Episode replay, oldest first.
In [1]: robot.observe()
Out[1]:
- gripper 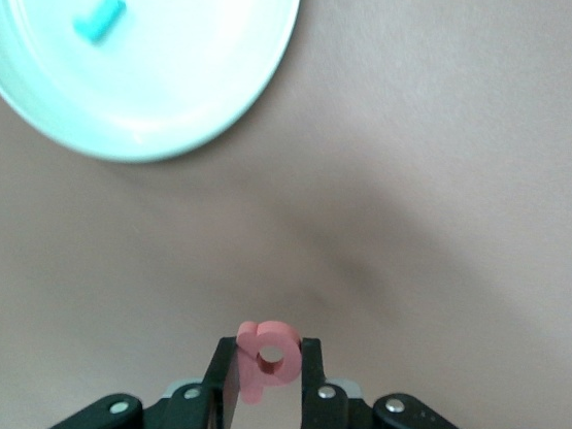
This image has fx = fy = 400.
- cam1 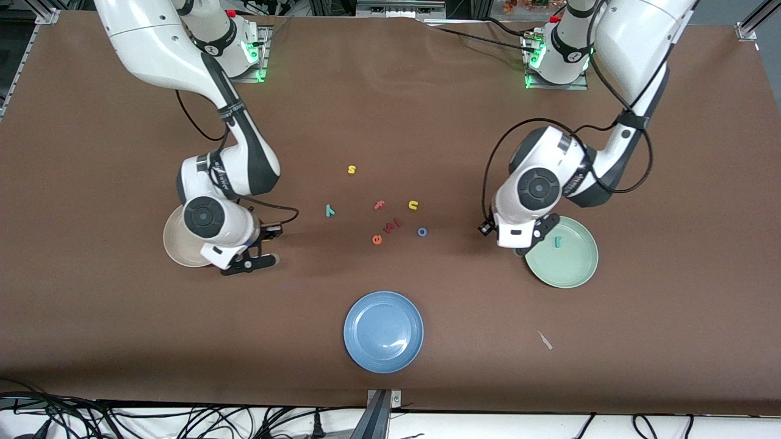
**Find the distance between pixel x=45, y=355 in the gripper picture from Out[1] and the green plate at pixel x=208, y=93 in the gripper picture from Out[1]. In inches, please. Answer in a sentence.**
The direct distance between pixel x=45, y=355 in the gripper picture from Out[1] and the green plate at pixel x=208, y=93 in the gripper picture from Out[1] works out to 9.2 inches.

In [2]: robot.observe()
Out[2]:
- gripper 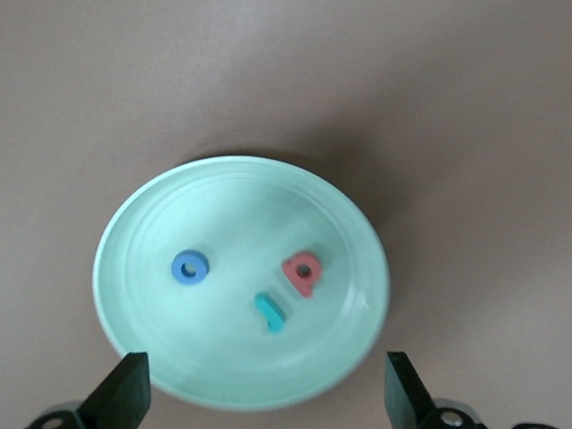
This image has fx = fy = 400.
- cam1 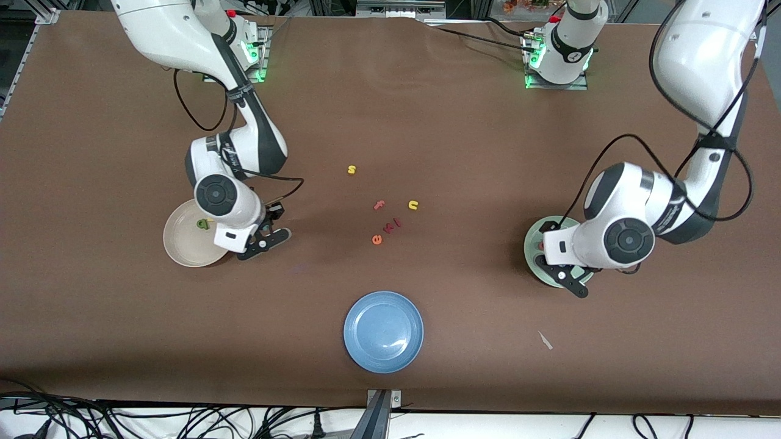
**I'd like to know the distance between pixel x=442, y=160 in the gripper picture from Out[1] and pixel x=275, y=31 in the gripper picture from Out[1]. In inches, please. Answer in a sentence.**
The direct distance between pixel x=442, y=160 in the gripper picture from Out[1] and pixel x=275, y=31 in the gripper picture from Out[1] works out to 4.4 inches.

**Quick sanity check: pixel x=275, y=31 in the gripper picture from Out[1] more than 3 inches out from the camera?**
yes

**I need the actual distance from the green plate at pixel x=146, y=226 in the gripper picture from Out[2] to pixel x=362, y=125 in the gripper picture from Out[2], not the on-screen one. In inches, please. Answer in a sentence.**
Taking depth into account, the green plate at pixel x=146, y=226 in the gripper picture from Out[2] and pixel x=362, y=125 in the gripper picture from Out[2] are 6.2 inches apart.

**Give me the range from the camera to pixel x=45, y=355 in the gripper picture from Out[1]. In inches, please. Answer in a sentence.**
The z-distance from the camera to pixel x=45, y=355 in the gripper picture from Out[1] is 11.8 inches.

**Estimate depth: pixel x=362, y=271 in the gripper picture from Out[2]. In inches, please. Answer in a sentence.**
From the look of it, pixel x=362, y=271 in the gripper picture from Out[2] is 10.9 inches from the camera.

